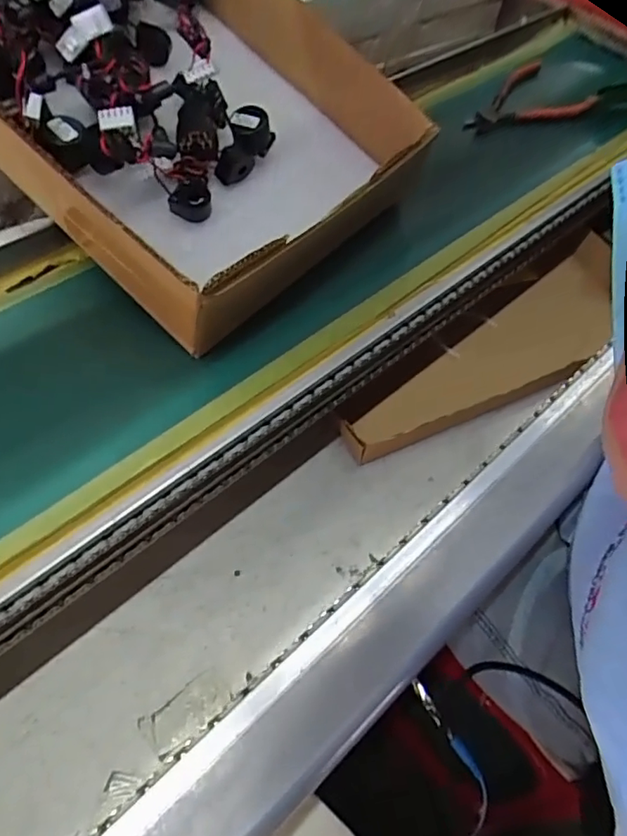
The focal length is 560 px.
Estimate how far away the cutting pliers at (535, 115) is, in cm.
56.0
